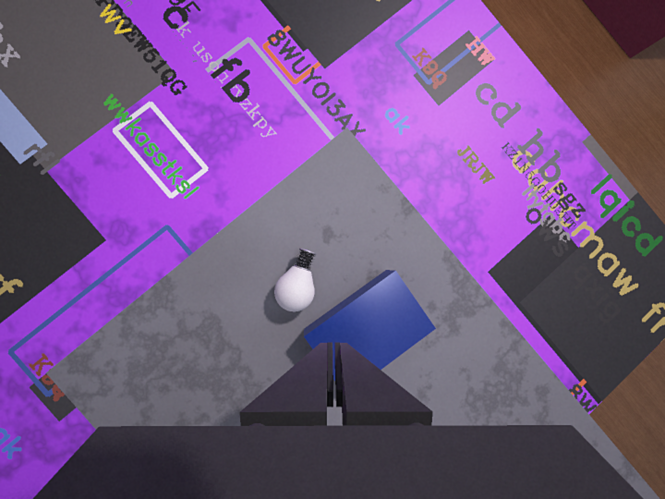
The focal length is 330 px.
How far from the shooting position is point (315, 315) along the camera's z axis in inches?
8.55

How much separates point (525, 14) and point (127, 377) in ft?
4.18

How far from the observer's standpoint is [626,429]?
3.030 feet

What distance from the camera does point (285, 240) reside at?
0.22 metres

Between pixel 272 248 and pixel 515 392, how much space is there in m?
0.19

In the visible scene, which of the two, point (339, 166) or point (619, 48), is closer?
point (339, 166)

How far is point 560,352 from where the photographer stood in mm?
230

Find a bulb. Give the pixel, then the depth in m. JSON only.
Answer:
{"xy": [296, 284], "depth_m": 0.194}

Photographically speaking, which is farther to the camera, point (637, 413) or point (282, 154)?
point (637, 413)

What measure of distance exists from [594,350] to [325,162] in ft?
0.76

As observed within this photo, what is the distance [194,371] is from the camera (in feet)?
0.69

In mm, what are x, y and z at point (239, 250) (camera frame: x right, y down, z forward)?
(-61, 1, 215)

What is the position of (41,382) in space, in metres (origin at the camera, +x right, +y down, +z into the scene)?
(-0.180, 0.082, 0.202)

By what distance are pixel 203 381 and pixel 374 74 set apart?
235 millimetres

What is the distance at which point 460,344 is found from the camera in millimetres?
224

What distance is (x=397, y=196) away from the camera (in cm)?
22.5

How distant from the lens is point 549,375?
0.23m

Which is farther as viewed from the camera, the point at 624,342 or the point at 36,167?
the point at 624,342

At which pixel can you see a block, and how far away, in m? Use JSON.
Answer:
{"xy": [374, 321], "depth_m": 0.196}
